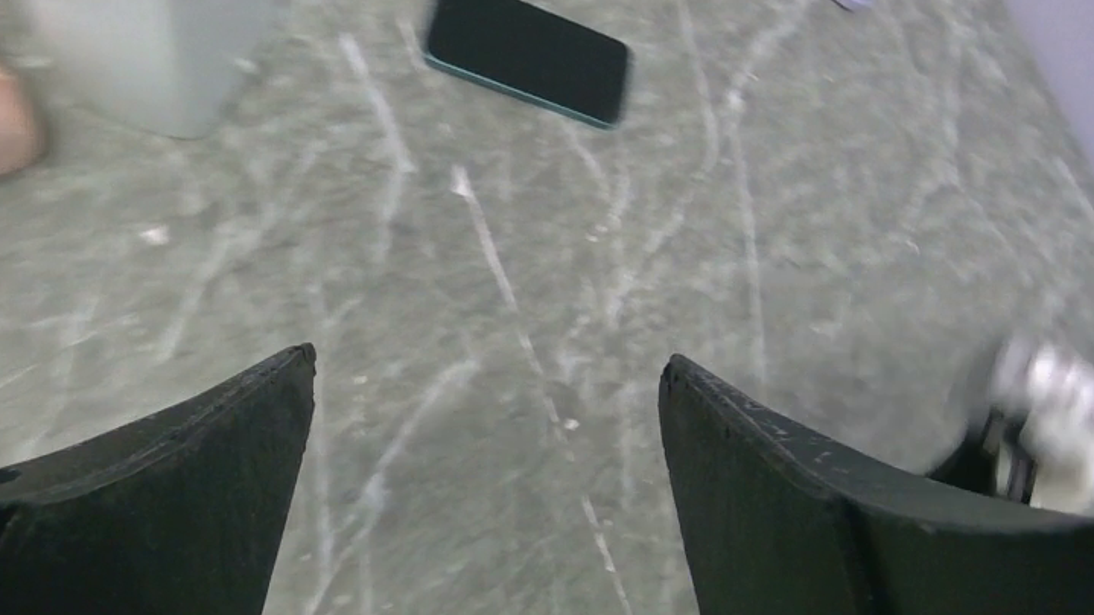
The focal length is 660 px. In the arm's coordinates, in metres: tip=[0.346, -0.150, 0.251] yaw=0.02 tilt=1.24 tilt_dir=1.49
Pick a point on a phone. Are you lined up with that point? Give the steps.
Phone: pixel (507, 46)
Where the gripper would land, going straight down: (377, 451)
Error right in the image ~ 0.063 m
Error up in the image ~ 0.268 m
Image right, in the arm's axes = (cos(yaw), sin(yaw)) = (cos(0.02), sin(0.02)) = (1.000, 0.020)
Image up, in the arm's axes = (-sin(yaw), cos(yaw)) = (-0.020, 1.000)
Move = error right * image right + error up * image up = 0.063 * (1.000, 0.020) + 0.268 * (-0.020, 1.000) = (0.058, 0.269) m
New position = tip + move = (0.346, -0.150) + (0.058, 0.269) = (0.404, 0.119) m
Distance to move = sqrt(0.058**2 + 0.269**2) = 0.275 m
Lined up (within 0.02 m)? 0.275 >= 0.02, so no
